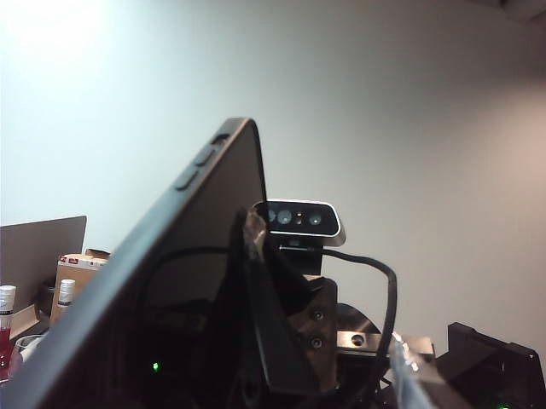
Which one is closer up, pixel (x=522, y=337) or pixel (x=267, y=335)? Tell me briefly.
The nearer one is pixel (x=267, y=335).
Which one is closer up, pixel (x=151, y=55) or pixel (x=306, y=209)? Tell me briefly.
The nearer one is pixel (x=306, y=209).
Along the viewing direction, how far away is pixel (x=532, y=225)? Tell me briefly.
186 cm.
